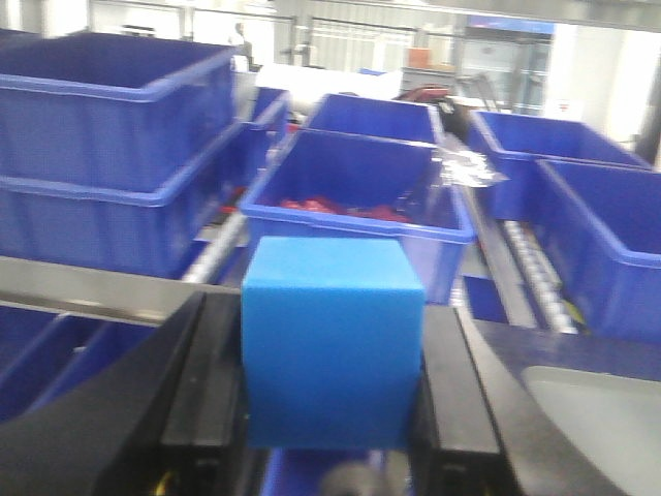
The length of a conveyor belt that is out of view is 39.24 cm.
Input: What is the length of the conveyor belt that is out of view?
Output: The conveyor belt is 39.24 cm long.
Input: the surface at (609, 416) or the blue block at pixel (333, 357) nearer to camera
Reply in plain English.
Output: It's the blue block at pixel (333, 357).
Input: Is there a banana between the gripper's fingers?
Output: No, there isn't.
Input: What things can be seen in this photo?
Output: A light blue block, dark gripper fingers, several dark blue plastic bins, metal rails, some red items in a bin and a pale grey rounded surface are in view.
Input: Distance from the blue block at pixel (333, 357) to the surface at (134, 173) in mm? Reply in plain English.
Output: Somewhere around 749 mm.
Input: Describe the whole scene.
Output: A dark gripper is at the bottom of the view with a bright blue block between its fingers. Behind it are several dark blue plastic bins, one with red items inside, along with metal rails. The background is bright and slightly blurry.
